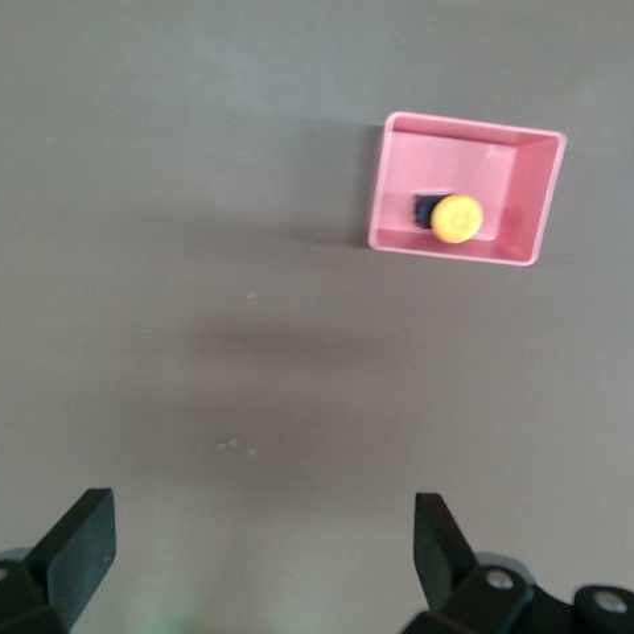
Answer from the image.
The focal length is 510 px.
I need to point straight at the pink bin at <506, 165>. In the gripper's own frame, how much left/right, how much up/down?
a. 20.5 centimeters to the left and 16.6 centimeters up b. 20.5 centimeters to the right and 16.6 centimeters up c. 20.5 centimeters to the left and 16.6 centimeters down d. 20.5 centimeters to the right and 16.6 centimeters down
b.

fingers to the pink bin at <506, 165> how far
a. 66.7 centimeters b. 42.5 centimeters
b.

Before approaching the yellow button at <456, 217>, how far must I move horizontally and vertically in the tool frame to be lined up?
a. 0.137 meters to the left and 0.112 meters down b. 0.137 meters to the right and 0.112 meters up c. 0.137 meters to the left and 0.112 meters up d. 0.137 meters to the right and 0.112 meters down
b.

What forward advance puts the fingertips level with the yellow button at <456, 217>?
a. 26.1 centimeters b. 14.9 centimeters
a.

